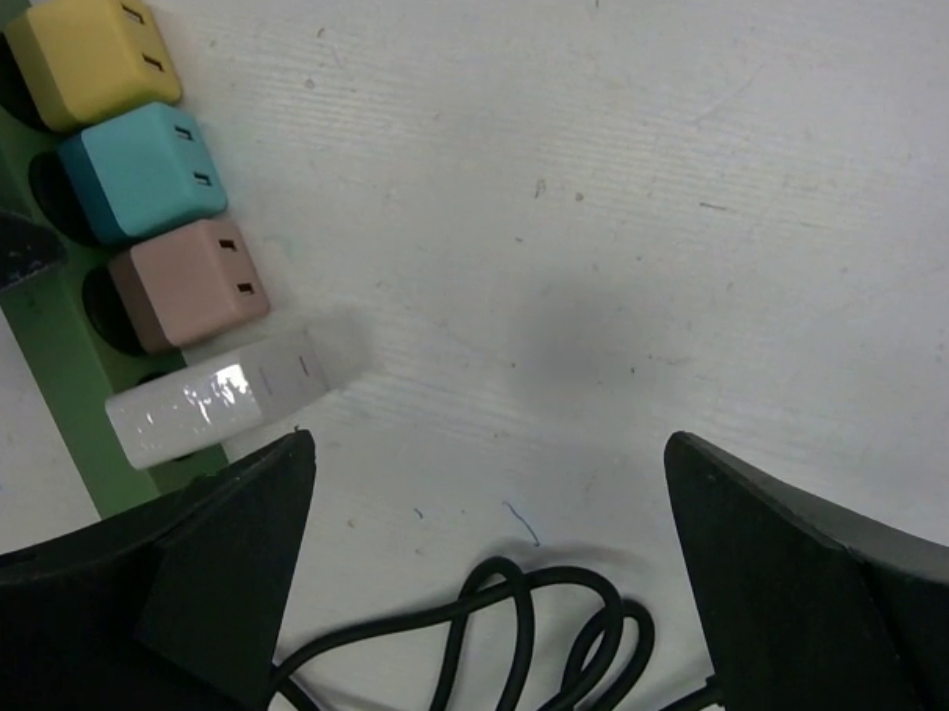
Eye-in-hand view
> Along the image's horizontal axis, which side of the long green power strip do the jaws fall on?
Right.
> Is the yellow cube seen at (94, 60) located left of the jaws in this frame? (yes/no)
Yes.
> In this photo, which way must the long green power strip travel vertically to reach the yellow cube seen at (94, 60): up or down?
Up.
